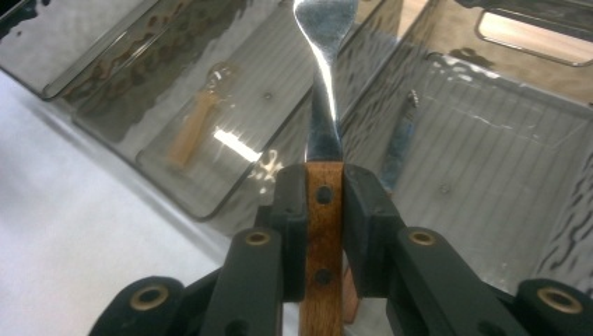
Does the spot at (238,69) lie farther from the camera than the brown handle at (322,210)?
yes
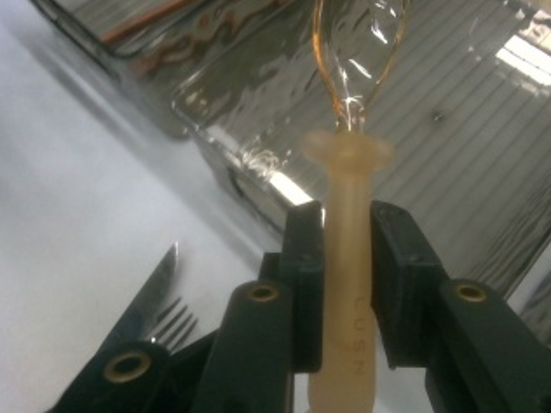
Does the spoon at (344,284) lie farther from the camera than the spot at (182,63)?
no
